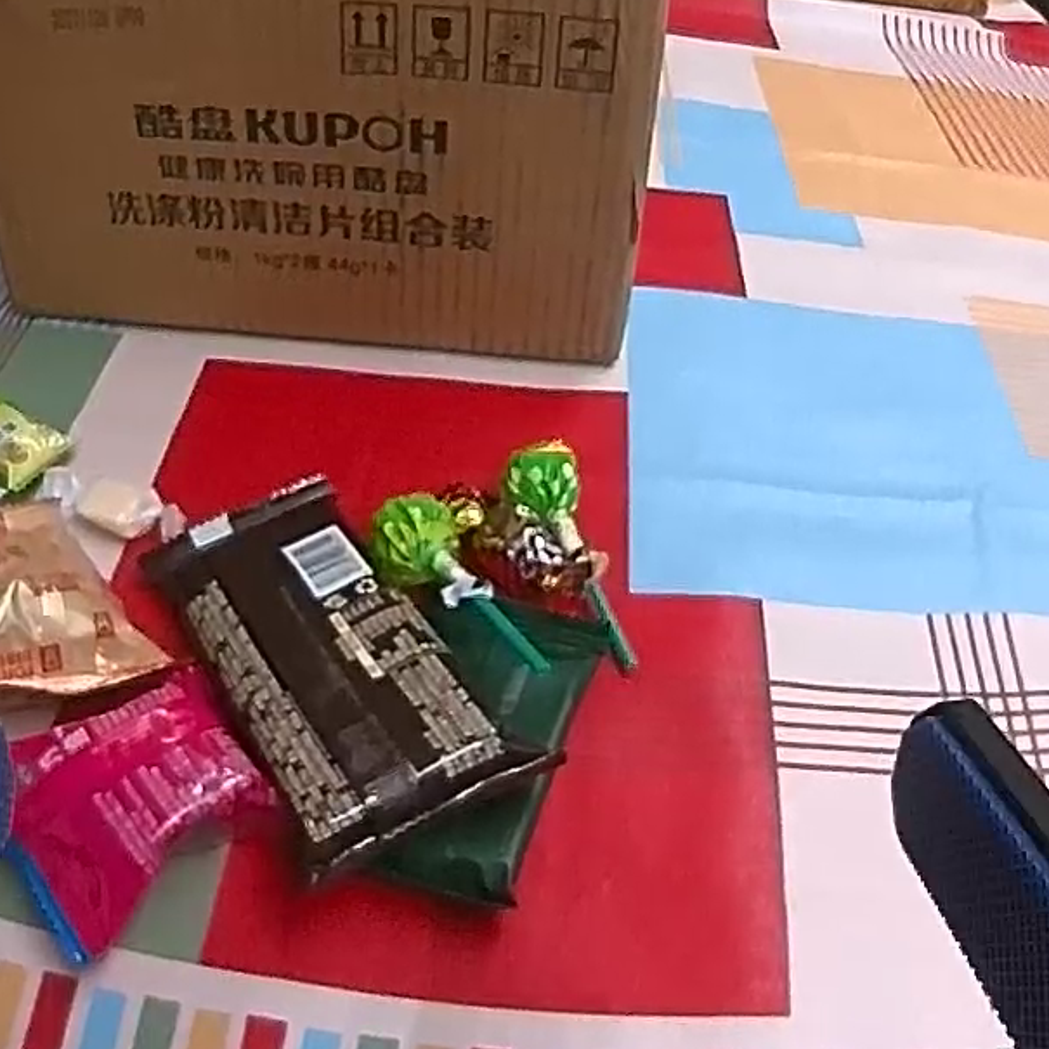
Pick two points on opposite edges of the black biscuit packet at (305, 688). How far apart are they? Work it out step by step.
True size ≈ 5.4 cm
Endpoints: (235, 727), (427, 622)
Size in pixels = √((427 − 235)² + (727 − 622)²) = 219 px
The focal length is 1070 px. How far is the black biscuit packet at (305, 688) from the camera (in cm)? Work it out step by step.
Distance from the camera = focal length × true size / size in pixels = 1070 × 5.4 / 219 = 26.4 cm
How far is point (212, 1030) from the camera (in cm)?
19.9
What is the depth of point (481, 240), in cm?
34.5
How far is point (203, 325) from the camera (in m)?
0.384
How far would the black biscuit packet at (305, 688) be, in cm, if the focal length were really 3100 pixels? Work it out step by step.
Distance from the camera = focal length × true size / size in pixels = 3100 × 5.4 / 219 = 76.4 cm
